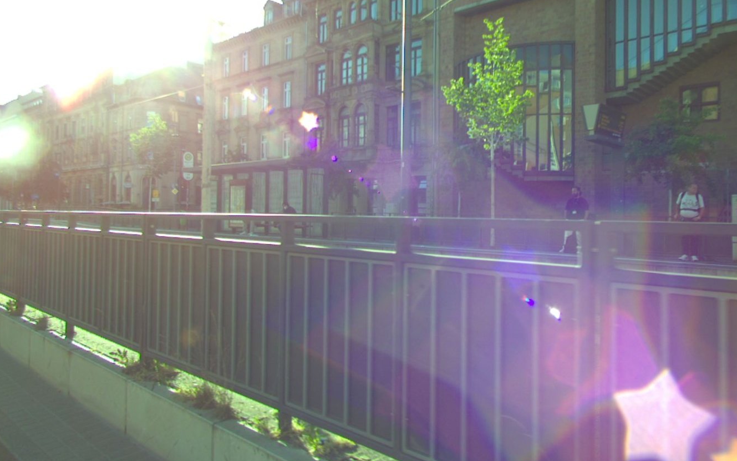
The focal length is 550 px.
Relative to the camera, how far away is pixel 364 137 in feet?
117

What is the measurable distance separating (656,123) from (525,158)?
22.2 ft

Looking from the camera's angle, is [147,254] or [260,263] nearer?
[260,263]

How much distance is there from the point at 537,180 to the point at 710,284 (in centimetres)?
1863

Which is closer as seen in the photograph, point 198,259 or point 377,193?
point 198,259

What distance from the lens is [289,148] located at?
42.5 m

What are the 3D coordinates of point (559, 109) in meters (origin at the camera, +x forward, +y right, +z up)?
(28.79, 10.18, 6.24)

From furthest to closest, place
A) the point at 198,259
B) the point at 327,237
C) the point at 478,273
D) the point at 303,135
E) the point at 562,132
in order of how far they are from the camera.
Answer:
the point at 303,135, the point at 562,132, the point at 327,237, the point at 198,259, the point at 478,273

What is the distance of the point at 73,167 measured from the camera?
73.2m

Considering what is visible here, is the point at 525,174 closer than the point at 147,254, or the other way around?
the point at 147,254

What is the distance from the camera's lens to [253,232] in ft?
72.5

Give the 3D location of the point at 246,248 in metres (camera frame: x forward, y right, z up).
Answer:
(17.68, -3.85, -0.55)

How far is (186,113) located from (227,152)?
26074mm

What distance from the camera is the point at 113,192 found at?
2621 inches

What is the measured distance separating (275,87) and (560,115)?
77.7 ft

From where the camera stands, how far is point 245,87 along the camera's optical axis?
46.7 metres

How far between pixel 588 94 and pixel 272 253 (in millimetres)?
18394

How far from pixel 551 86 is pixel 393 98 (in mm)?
10946

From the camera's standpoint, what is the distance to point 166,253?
1588cm

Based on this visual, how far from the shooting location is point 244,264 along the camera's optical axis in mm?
13044

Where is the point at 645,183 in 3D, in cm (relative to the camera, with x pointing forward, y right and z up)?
(2564, 1305, 212)

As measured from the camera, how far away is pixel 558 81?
31.3 meters

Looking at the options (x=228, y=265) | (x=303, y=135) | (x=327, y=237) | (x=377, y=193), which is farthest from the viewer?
(x=303, y=135)
